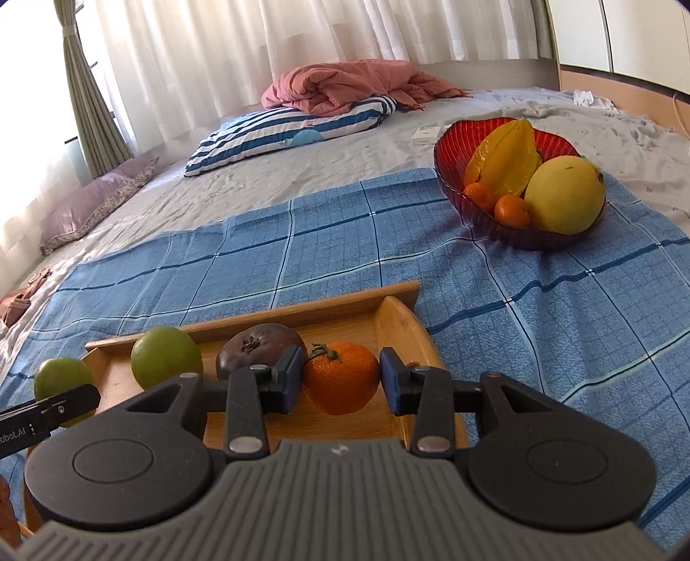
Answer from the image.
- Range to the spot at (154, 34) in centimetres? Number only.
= 103.3
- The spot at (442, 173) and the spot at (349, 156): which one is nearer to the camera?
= spot at (442, 173)
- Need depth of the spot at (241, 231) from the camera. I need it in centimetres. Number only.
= 46.2
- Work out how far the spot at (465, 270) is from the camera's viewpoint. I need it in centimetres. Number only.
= 27.8
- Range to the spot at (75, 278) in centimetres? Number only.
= 49.1
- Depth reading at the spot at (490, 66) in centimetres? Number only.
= 117.7
